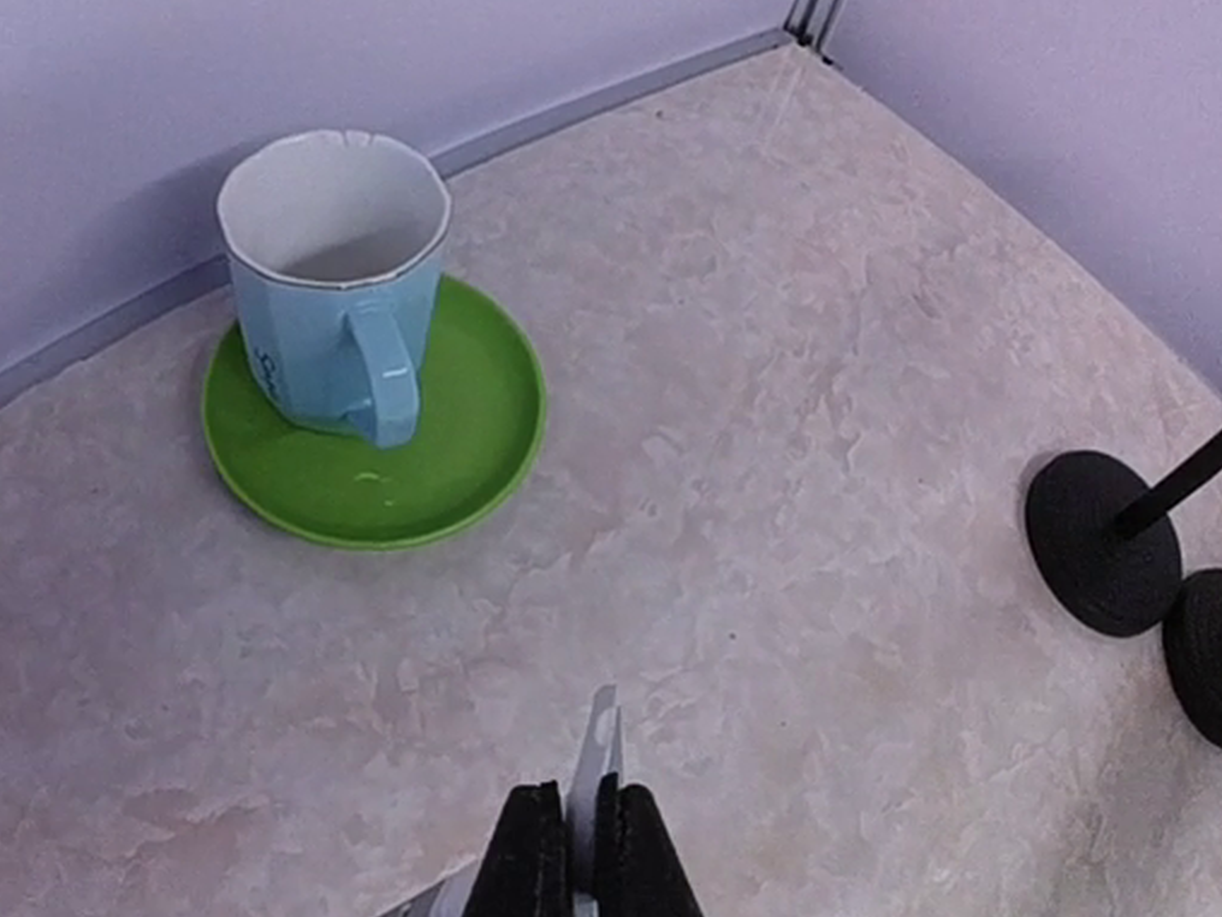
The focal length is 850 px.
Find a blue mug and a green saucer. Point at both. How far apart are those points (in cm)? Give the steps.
Blue mug: pixel (333, 217), depth ≈ 32.6 cm
Green saucer: pixel (337, 492), depth ≈ 34.4 cm
Gap in the image plane ≈ 11.1 cm
Depth gap = 34.4 − 32.6 = 1.8 cm
Distance = √(gap in the image plane² + depth gap²) = √(11.1² + 1.8²) = 11.2 cm
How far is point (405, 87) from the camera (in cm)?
44.2
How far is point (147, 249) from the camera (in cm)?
38.6
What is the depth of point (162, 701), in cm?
28.4
